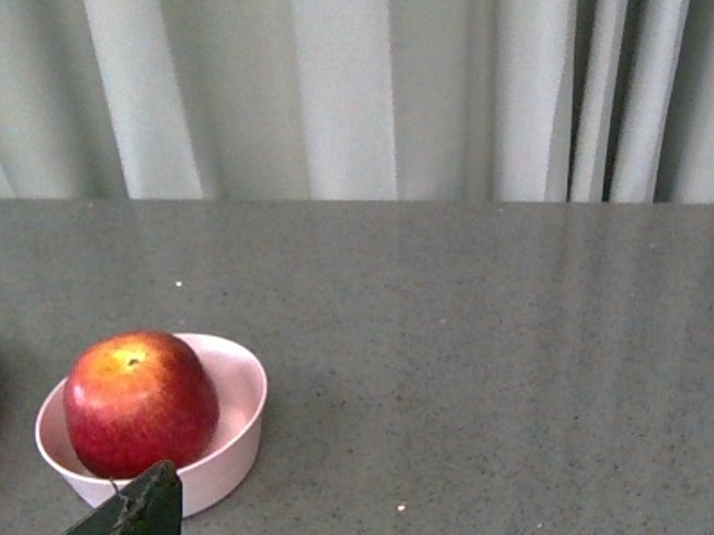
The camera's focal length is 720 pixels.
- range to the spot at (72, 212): 0.712m
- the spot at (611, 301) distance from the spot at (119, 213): 0.460m
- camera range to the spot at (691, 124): 0.632m
